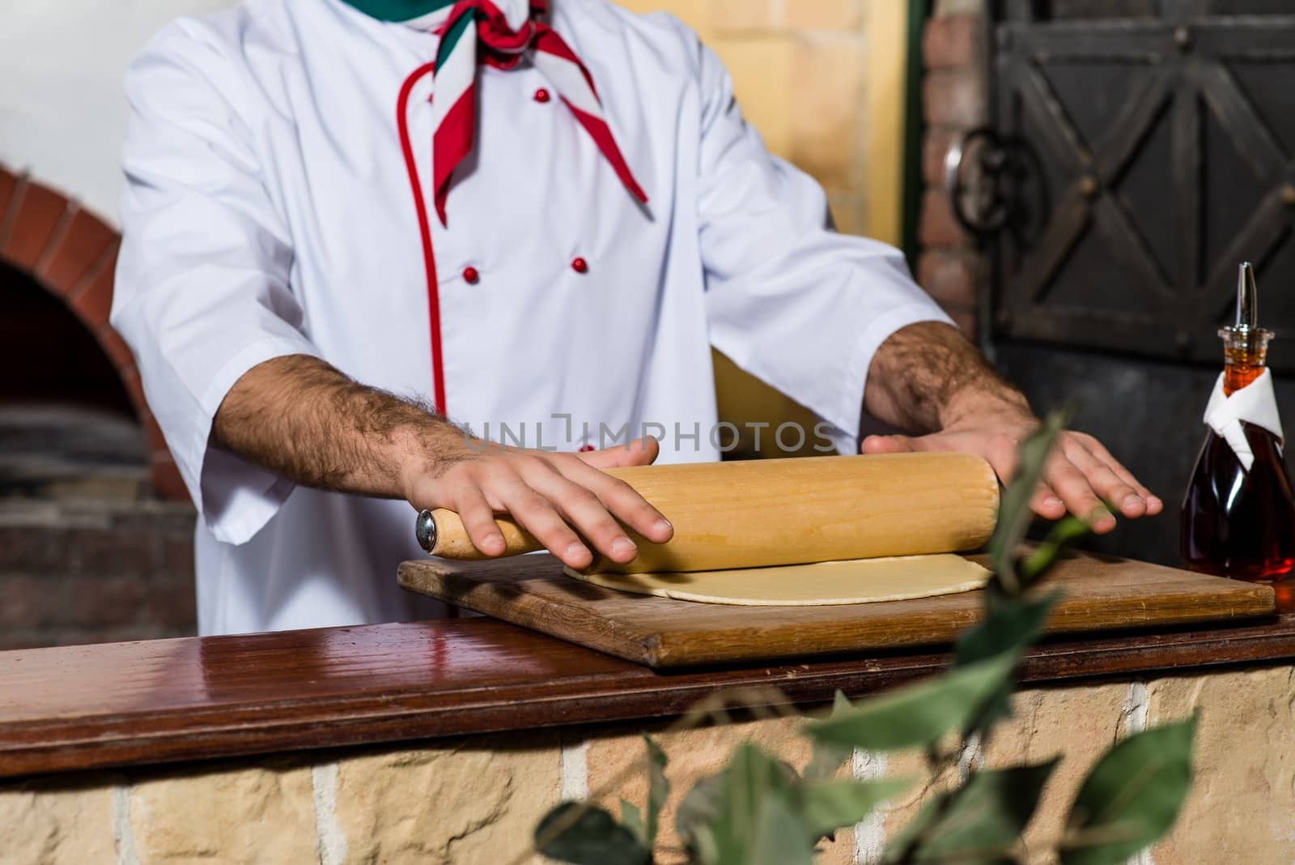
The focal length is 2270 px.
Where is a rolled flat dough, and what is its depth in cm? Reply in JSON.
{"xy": [811, 581], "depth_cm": 134.7}
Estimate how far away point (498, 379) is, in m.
1.819
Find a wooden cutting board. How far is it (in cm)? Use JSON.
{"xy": [819, 624], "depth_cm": 122.3}
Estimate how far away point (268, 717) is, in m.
1.139
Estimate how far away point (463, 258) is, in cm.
181.1
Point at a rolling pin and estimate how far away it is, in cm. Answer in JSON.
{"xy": [783, 512], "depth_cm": 137.8}
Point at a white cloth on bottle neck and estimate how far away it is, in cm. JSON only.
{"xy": [1245, 411], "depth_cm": 144.0}
